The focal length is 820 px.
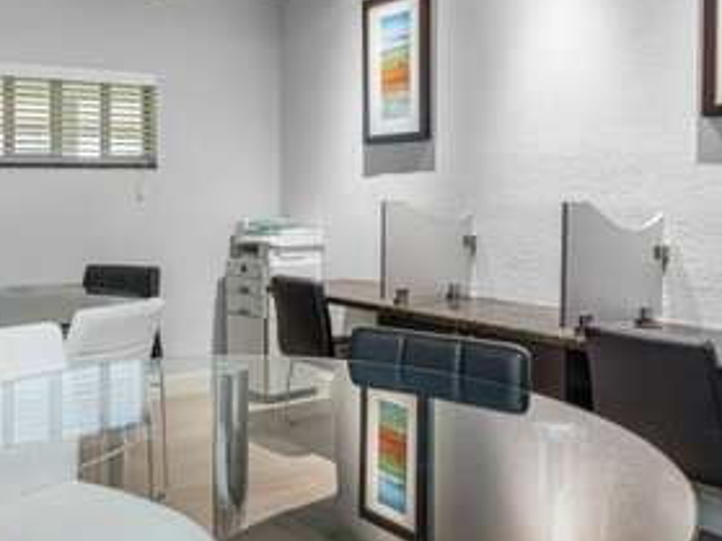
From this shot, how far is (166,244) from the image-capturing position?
4.79 metres

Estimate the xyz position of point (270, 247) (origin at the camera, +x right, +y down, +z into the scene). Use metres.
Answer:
(-0.52, -0.13, 4.59)

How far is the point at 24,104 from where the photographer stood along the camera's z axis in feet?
13.6

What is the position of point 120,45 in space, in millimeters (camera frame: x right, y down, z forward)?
(-1384, -1298, 4485)

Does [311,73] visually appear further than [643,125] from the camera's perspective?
Yes

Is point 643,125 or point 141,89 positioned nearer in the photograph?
point 643,125

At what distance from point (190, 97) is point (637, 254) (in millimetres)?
2711

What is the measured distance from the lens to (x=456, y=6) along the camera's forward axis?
4025 mm

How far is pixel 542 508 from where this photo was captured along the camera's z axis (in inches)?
62.8

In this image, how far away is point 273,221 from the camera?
497 centimetres

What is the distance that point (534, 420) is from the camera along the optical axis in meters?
2.13

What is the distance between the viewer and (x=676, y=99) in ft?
10.7

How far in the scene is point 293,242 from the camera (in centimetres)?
469

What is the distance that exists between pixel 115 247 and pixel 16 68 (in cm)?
115

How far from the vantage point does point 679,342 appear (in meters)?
2.57

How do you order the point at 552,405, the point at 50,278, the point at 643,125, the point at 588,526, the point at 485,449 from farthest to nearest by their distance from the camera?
the point at 50,278, the point at 643,125, the point at 552,405, the point at 485,449, the point at 588,526

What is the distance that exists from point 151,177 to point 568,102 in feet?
7.70

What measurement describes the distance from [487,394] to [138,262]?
9.39ft

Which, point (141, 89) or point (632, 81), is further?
point (141, 89)

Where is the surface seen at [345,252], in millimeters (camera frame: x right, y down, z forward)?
(-112, -113, 4815)

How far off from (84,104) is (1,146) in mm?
541

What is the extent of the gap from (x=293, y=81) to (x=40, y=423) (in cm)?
349

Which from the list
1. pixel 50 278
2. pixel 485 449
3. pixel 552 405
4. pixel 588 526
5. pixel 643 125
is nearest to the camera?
pixel 588 526
